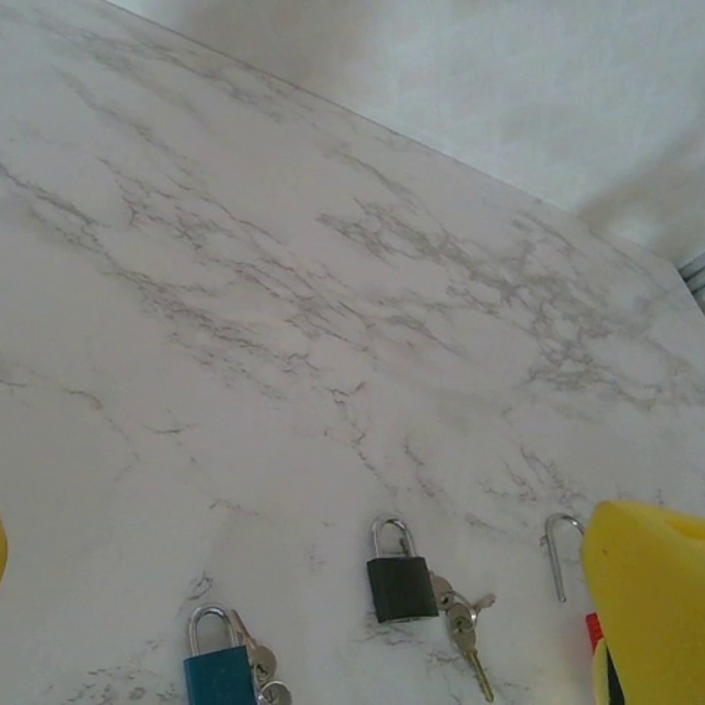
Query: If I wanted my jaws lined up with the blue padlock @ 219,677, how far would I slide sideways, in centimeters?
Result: left by 2.7 centimeters
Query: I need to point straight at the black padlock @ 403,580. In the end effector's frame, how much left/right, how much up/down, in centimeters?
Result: right by 5.2 centimeters and down by 15.6 centimeters
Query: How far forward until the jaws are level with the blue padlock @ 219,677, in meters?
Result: 0.057 meters
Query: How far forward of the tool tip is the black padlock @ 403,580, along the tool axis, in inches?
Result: 4.5 inches
